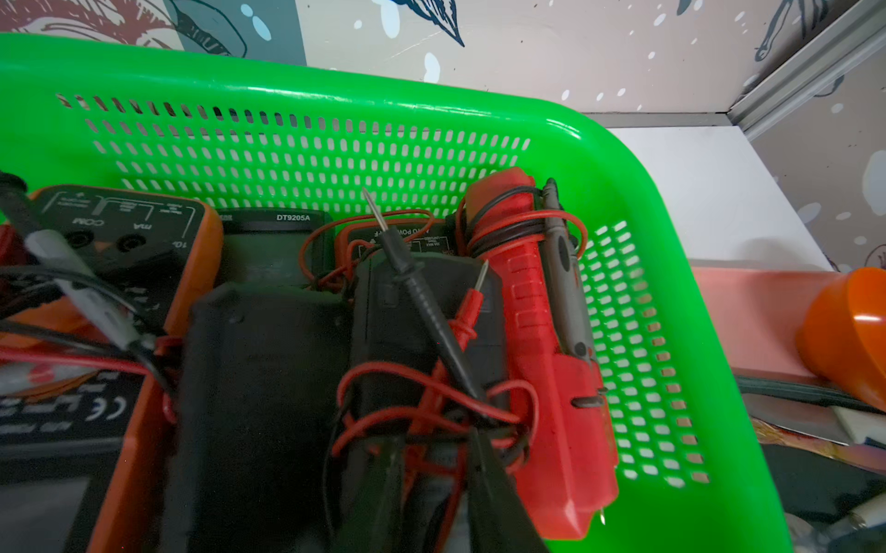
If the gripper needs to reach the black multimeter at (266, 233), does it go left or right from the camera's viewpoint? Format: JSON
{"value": "left"}
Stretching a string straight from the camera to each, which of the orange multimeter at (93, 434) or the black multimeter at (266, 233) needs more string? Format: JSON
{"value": "the black multimeter"}
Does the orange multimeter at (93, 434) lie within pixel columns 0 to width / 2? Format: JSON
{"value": "yes"}
